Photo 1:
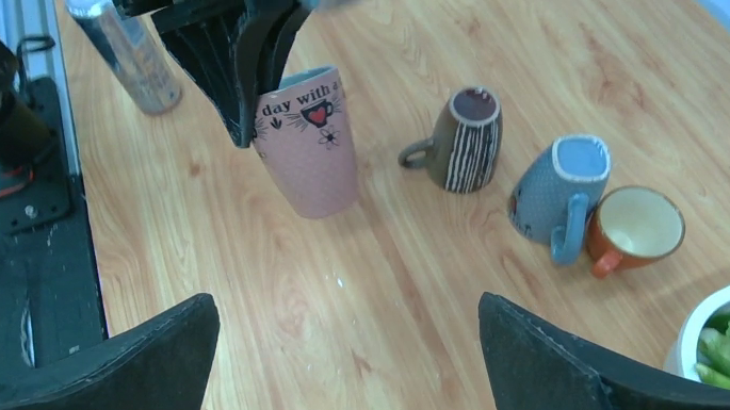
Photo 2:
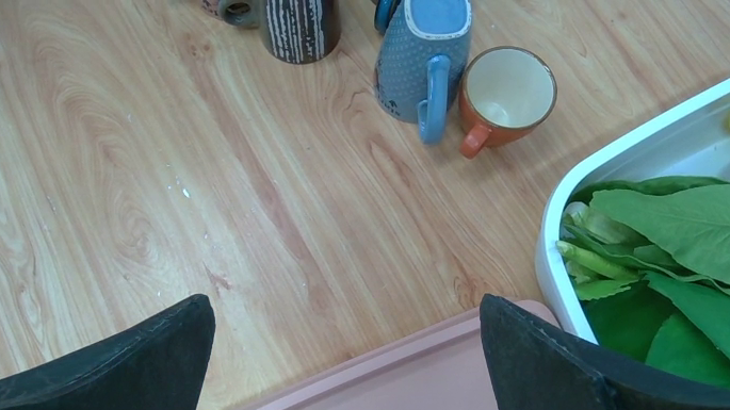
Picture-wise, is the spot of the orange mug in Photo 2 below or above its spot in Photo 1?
Above.
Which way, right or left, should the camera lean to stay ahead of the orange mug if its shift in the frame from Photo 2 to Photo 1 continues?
Right.
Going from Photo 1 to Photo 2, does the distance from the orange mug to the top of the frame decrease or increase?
Decrease.
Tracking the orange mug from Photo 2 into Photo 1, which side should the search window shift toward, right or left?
Right.
